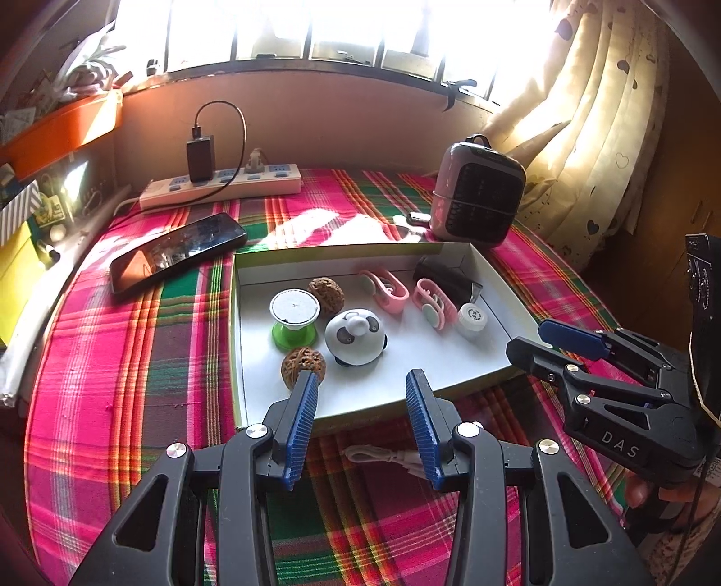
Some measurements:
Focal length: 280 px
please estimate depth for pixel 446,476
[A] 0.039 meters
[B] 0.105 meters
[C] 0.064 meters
C
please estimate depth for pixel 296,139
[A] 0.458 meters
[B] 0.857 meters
A
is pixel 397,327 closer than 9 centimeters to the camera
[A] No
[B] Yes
A
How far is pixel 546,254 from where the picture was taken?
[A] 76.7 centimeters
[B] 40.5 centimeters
B
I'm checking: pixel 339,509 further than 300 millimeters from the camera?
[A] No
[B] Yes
A
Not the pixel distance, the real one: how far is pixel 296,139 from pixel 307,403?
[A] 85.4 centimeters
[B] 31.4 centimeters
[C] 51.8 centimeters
C
